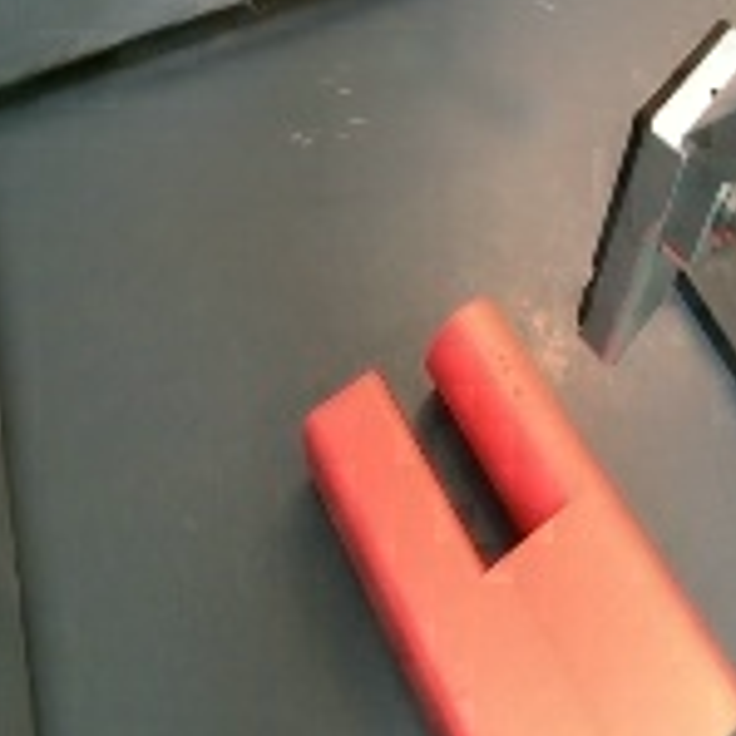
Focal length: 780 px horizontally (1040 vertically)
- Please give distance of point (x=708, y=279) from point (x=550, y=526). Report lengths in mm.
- 96 millimeters
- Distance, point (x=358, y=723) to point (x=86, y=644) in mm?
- 70 millimeters
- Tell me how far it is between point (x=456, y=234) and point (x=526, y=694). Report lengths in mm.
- 120 millimeters
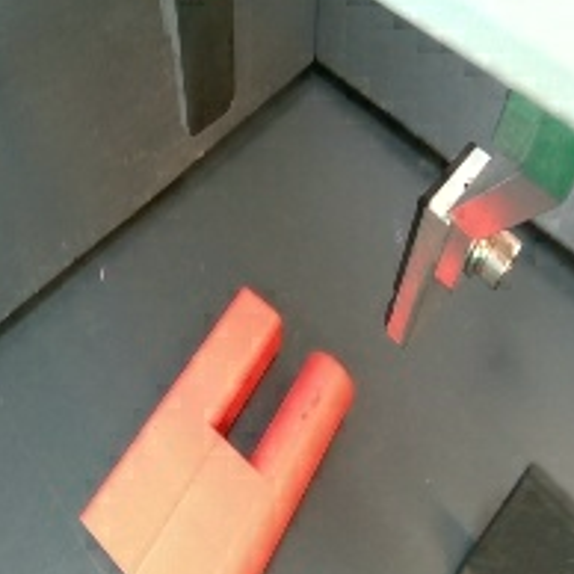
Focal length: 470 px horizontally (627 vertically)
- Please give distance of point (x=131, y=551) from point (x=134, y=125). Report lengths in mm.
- 166 millimeters
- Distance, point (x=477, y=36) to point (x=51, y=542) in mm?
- 199 millimeters
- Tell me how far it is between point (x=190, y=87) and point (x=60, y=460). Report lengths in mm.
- 133 millimeters
